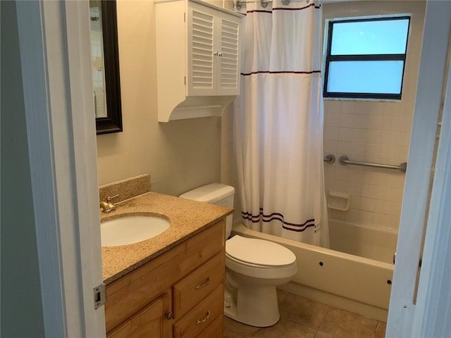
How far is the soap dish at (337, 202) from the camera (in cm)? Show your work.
Opposite edges: (327, 201), (350, 201)
True size ≈ 18.5 cm
Apparent size = 350 − 327 = 23 px
Focal length ≈ 400 px
Depth = focal length × true size ÷ apparent size = 400 × 18.5 ÷ 23 = 321.7 cm
